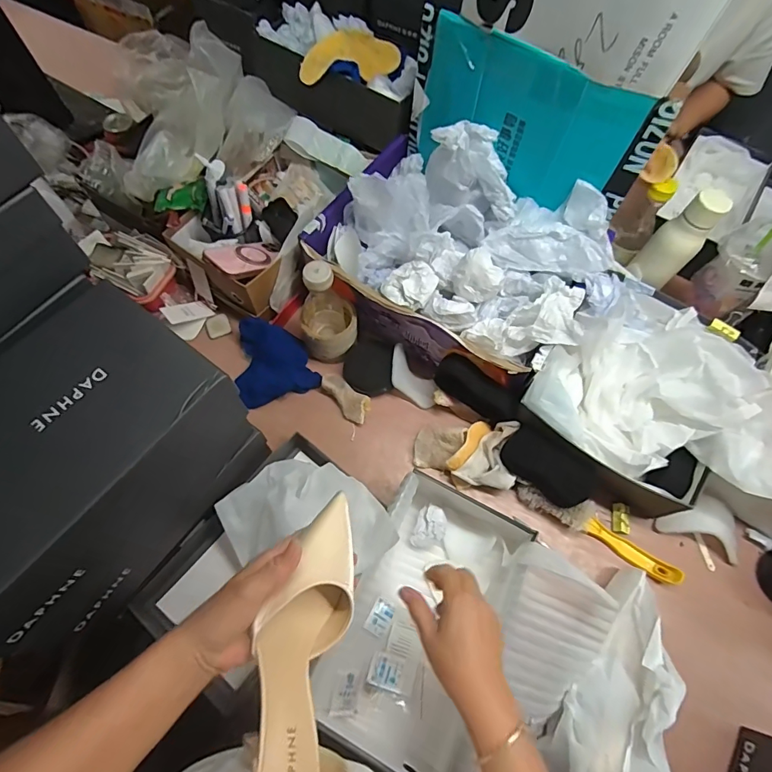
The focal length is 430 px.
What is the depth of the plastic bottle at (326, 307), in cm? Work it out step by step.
Edges: (325, 261), (325, 362)
Real size ~ 15.5 cm
Size in pixels = 362 - 261 = 101 px
Depth = focal length * real size / size in pixels = 430 * 15.5 / 101 = 66.0 cm
